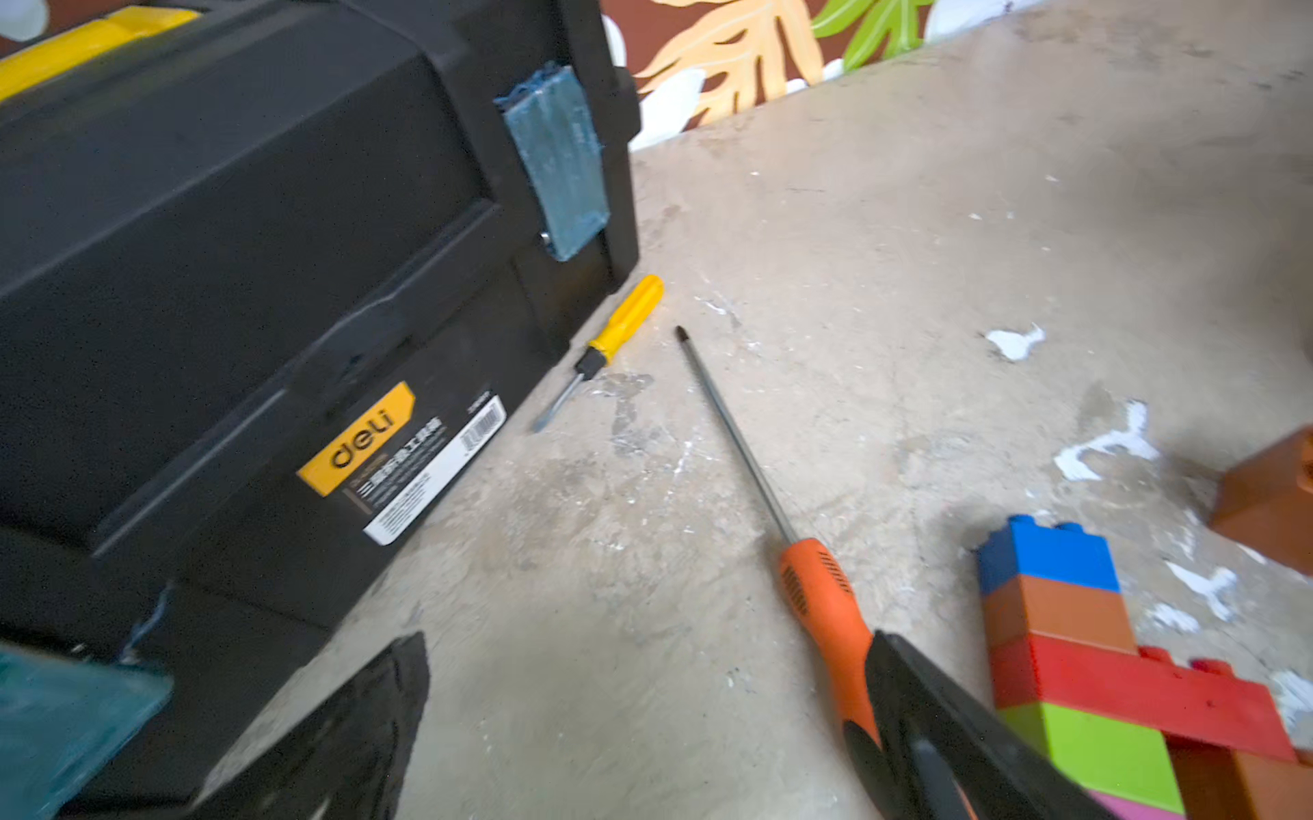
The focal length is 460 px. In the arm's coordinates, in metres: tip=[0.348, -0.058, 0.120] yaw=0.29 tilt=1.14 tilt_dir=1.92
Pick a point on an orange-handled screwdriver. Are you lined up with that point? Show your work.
Orange-handled screwdriver: pixel (818, 590)
Spot straight below the gripper: (691, 723)
Offset right in the image ≈ 0.053 m
Offset up in the image ≈ 0.037 m
Image right, in the arm's axes = (cos(yaw), sin(yaw)) = (cos(0.29), sin(0.29)) = (0.958, 0.286)
Image up, in the arm's axes = (-sin(yaw), cos(yaw)) = (-0.286, 0.958)
Move = offset right × image right + offset up × image up = 0.053 × (0.958, 0.286) + 0.037 × (-0.286, 0.958) = (0.040, 0.051) m
Goal = tip + move = (0.348, -0.058) + (0.040, 0.051) = (0.388, -0.007) m
Distance to move = √(0.040² + 0.051²) = 0.065 m
Lined up (within 0.02 m)? 0.065 ≥ 0.02, so no
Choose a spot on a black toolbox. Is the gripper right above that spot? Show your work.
Black toolbox: pixel (289, 303)
Spot straight below the gripper: (691, 723)
Offset right in the image ≈ -0.116 m
Offset up in the image ≈ 0.098 m
Image right, in the arm's axes = (cos(yaw), sin(yaw)) = (cos(0.29), sin(0.29)) = (0.958, 0.286)
Image up, in the arm's axes = (-sin(yaw), cos(yaw)) = (-0.286, 0.958)
Move = offset right × image right + offset up × image up = -0.116 × (0.958, 0.286) + 0.098 × (-0.286, 0.958) = (-0.139, 0.061) m
Goal = tip + move = (0.348, -0.058) + (-0.139, 0.061) = (0.209, 0.003) m
Distance to move = √((-0.139)² + 0.061²) = 0.152 m
Lined up (within 0.02 m)? 0.152 ≥ 0.02, so no
